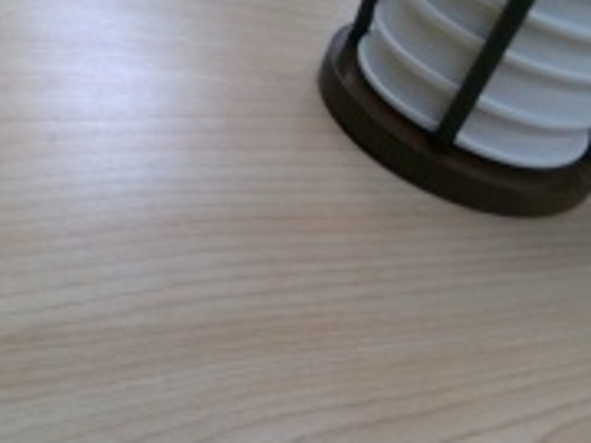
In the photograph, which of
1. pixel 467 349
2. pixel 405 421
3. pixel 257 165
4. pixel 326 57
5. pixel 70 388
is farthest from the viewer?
pixel 326 57

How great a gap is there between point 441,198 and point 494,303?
0.044 meters

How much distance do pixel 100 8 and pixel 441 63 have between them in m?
0.124

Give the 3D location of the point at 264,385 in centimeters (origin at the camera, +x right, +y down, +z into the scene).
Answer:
(-0.7, 3.7, 15.8)

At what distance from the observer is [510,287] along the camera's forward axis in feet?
0.705

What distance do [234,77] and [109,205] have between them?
0.088 meters

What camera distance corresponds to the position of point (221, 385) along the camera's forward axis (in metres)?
0.154

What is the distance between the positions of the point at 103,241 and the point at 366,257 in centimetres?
7.3

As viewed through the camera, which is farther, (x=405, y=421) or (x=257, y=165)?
(x=257, y=165)

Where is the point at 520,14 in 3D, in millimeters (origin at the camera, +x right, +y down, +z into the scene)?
(59, -55, 202)

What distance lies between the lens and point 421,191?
0.780 ft

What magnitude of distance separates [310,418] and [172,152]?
92 millimetres

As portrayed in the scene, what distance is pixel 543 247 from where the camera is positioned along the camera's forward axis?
236 millimetres

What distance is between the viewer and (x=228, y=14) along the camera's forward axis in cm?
28.8

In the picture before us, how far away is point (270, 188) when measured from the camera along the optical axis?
212 millimetres

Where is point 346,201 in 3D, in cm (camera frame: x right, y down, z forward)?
(1.5, -0.6, 22.0)

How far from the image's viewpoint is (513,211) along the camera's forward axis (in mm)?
240

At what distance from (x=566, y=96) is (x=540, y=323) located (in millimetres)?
68

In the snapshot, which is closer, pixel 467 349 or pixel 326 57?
pixel 467 349

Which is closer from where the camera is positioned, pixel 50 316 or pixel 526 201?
pixel 50 316

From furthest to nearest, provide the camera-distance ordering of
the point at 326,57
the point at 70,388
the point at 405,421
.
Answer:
the point at 326,57, the point at 405,421, the point at 70,388

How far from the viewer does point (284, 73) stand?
0.266 meters

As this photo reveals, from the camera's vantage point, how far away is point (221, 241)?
7.41 inches
